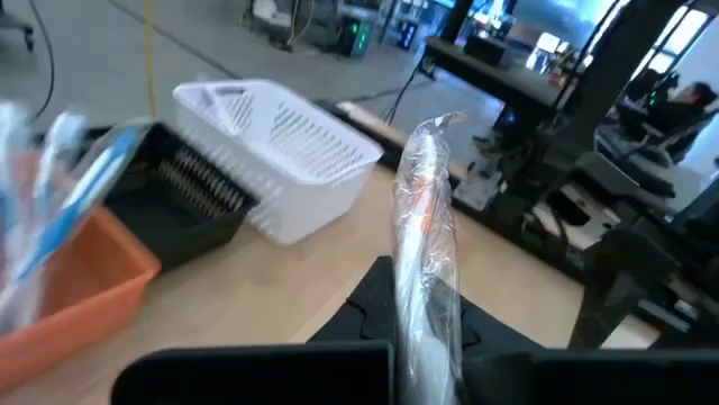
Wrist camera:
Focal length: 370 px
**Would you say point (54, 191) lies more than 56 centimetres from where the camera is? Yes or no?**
no

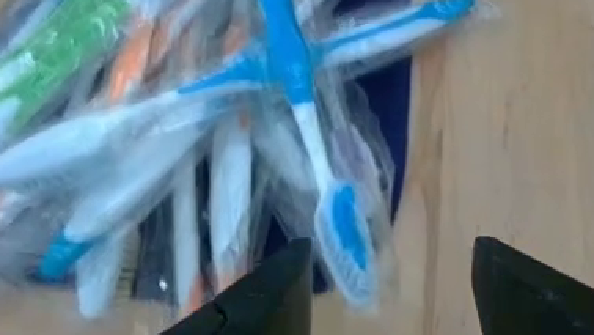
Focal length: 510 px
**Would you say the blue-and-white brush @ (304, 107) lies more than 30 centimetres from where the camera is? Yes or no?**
no

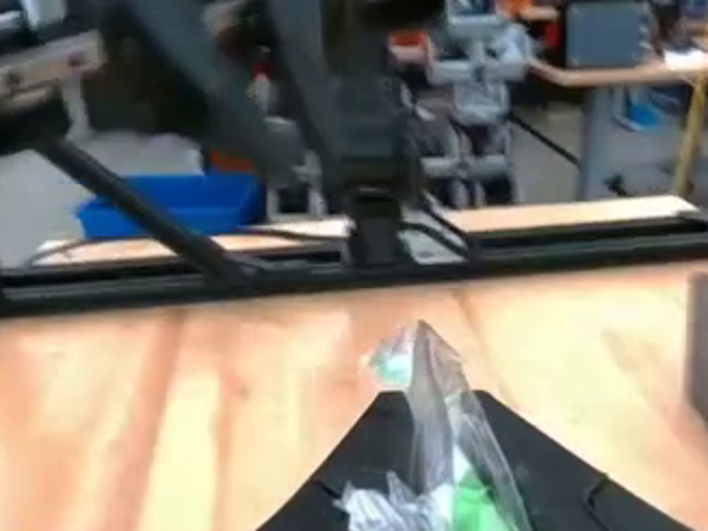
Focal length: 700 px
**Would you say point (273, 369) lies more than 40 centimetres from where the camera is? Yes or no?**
yes

